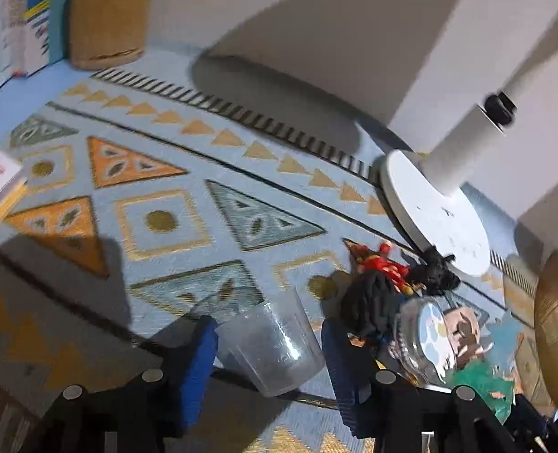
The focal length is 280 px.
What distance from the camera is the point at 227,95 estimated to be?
0.250m

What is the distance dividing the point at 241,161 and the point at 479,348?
227mm

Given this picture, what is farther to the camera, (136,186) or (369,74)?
(369,74)

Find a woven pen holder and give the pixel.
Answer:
(107,12)

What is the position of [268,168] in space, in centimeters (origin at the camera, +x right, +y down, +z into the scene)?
(-0.8, -4.3, 20.4)

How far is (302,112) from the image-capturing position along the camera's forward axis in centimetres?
27.4

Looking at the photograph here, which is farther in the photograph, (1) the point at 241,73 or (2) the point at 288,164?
(1) the point at 241,73

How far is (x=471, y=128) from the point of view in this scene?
21.0cm

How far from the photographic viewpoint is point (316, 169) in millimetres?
225

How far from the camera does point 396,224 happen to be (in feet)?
0.735

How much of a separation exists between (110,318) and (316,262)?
12.0 cm

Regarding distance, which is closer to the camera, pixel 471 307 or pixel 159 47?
pixel 471 307

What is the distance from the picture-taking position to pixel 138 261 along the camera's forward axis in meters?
0.128

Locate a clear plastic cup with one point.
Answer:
[270,348]

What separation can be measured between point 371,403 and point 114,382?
0.103 metres

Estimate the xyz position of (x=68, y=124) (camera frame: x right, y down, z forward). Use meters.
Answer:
(-0.163, -0.086, 0.164)

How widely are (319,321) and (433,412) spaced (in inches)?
3.57

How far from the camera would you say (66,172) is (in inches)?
5.52

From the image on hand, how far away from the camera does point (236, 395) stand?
107 millimetres
